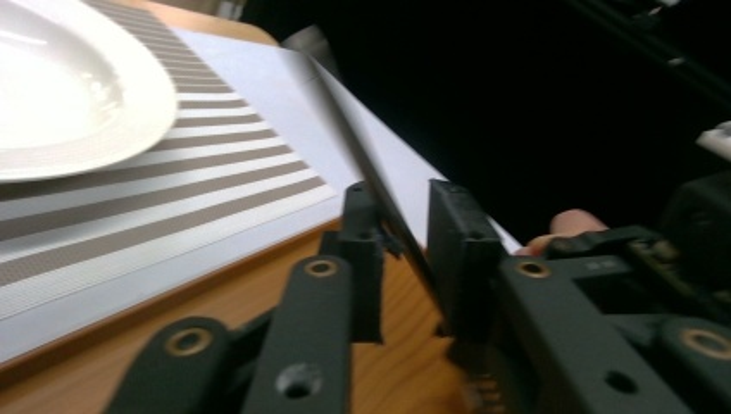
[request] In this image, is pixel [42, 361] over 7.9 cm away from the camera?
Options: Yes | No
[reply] Yes
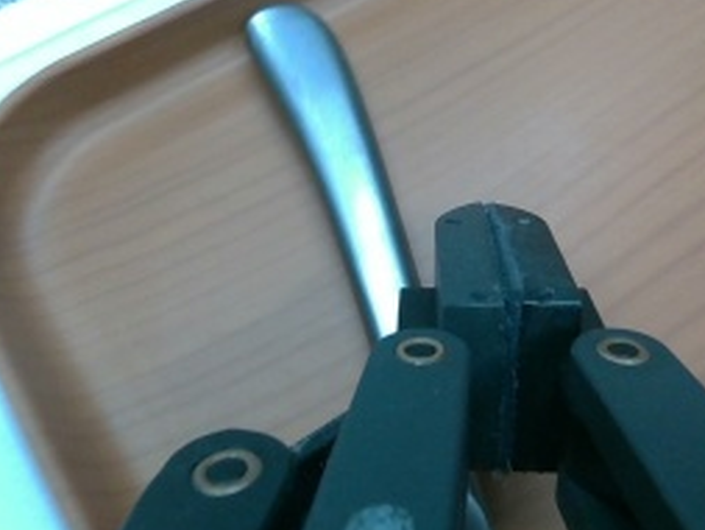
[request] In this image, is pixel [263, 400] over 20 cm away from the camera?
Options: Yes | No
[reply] No
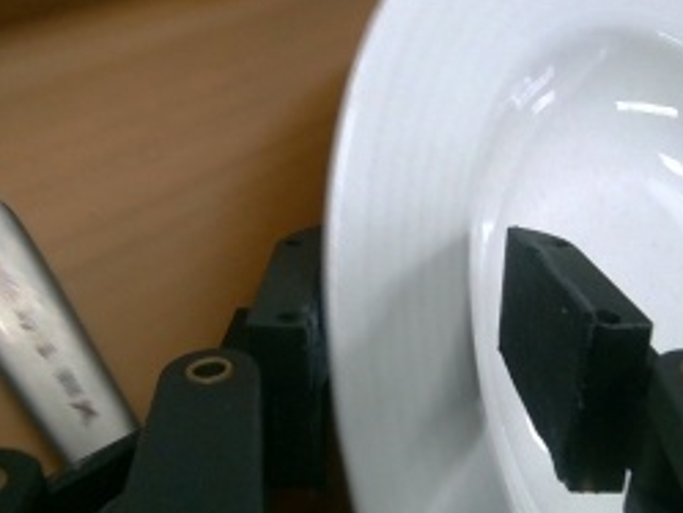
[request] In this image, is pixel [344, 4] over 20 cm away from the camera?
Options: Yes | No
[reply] No
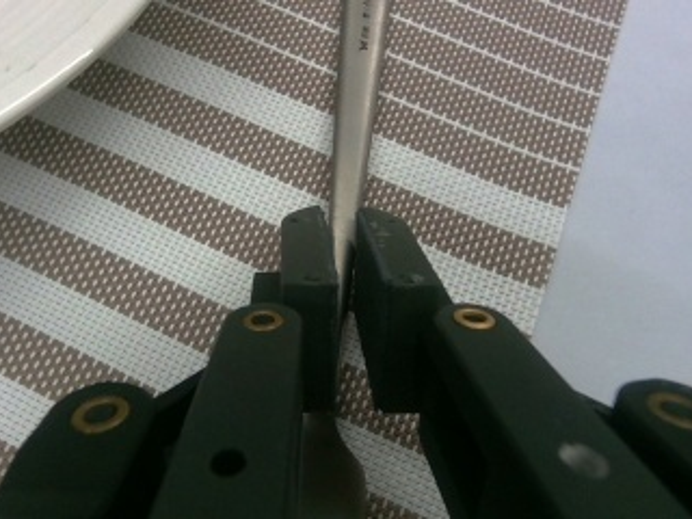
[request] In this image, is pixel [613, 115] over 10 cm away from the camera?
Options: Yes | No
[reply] Yes
